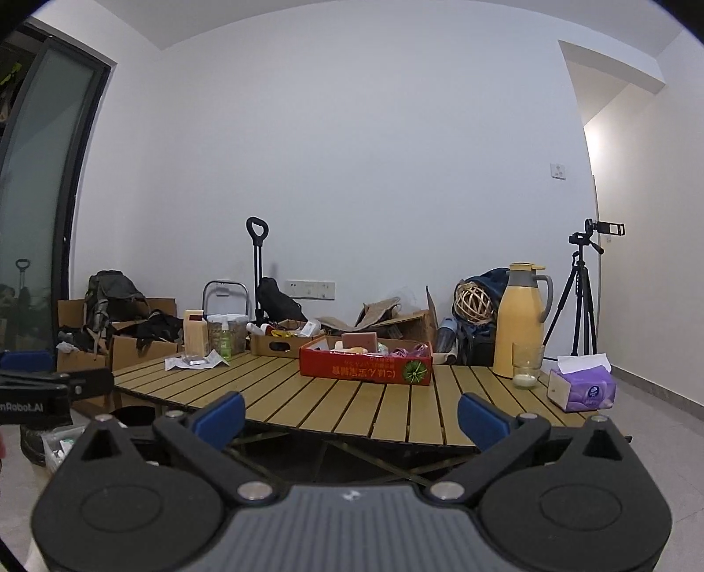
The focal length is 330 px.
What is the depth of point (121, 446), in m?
0.062
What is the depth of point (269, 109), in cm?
155.5
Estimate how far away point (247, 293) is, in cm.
165.3
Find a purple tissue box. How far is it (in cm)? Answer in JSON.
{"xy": [588, 390], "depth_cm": 51.3}
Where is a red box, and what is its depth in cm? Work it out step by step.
Location: (316, 364)
Edge pixels: (299, 355), (431, 364)
Apparent size = √((431 - 299)² + (364 - 355)²) = 132 px
Actual size ≈ 31.2 cm
Depth = focal length · actual size / apparent size = 330 · 31.2 / 132 = 78.0 cm
